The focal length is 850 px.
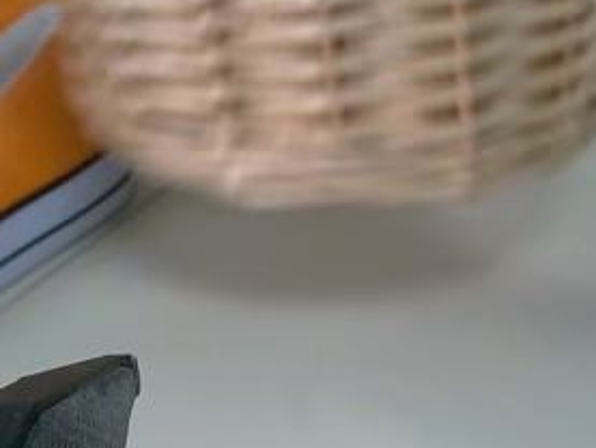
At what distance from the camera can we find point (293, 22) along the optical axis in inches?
8.87

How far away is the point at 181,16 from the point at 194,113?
2.7 centimetres

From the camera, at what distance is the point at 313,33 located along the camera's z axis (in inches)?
8.82

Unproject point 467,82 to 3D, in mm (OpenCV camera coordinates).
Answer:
(45, -37, 230)

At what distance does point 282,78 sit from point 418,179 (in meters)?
0.047

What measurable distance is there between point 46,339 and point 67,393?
228mm

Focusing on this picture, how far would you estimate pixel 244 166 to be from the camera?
9.78 inches

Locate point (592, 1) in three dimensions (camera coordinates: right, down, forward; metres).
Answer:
(0.082, -0.062, 0.242)

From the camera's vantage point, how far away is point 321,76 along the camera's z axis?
0.229m

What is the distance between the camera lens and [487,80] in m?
0.233

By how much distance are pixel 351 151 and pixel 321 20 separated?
0.036 m

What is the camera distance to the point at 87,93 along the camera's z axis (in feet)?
0.960

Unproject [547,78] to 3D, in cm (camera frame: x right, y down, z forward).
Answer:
(7.0, -4.1, 24.3)

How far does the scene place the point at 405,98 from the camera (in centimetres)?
23.1

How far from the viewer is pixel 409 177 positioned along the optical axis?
0.793 ft

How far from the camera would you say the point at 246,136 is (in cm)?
24.5

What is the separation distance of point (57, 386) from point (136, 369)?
19 mm
